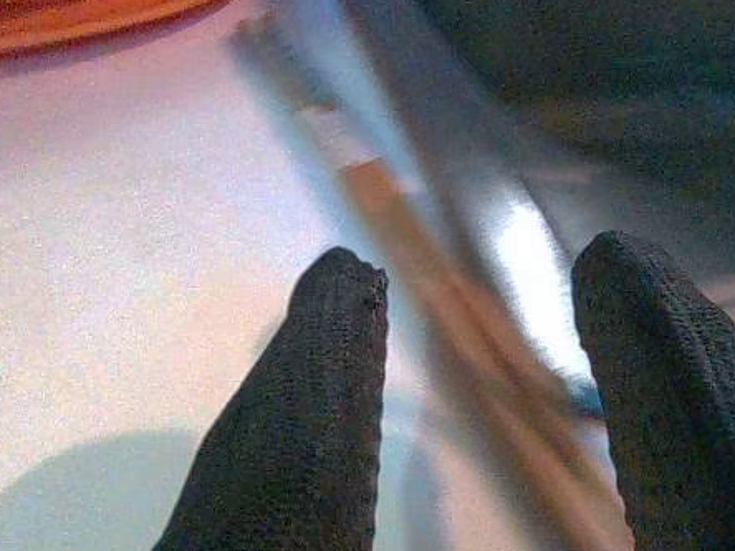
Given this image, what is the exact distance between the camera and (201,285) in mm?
156

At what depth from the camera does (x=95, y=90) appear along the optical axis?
0.220 metres

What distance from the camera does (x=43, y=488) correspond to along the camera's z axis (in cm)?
12.0

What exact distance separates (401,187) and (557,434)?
83 millimetres

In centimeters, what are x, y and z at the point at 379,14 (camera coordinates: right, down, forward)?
(0.5, -11.1, 27.7)

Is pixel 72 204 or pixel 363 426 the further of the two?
pixel 72 204

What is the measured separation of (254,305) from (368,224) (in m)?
0.036

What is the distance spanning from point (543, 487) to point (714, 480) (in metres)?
0.060

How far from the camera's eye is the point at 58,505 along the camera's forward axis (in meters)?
0.118

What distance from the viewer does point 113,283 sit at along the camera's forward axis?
0.512 ft

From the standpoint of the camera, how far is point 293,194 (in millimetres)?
181

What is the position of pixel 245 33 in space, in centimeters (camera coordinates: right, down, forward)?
(-4.6, -9.2, 25.4)

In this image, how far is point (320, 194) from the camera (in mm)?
181

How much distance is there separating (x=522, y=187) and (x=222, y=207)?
80 mm

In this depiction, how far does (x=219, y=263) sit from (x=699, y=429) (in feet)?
0.393

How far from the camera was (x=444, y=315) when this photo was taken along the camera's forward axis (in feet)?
0.484

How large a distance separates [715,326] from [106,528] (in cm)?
9.8

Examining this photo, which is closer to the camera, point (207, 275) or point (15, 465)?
point (15, 465)

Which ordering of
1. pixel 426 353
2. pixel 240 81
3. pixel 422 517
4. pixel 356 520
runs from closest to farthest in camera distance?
pixel 356 520 → pixel 422 517 → pixel 426 353 → pixel 240 81

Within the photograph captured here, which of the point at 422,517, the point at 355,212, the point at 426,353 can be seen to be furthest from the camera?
the point at 355,212

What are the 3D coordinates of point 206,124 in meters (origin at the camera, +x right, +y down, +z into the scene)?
(-0.049, -0.046, 0.205)

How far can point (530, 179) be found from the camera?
7.21 inches

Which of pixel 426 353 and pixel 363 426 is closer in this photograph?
pixel 363 426
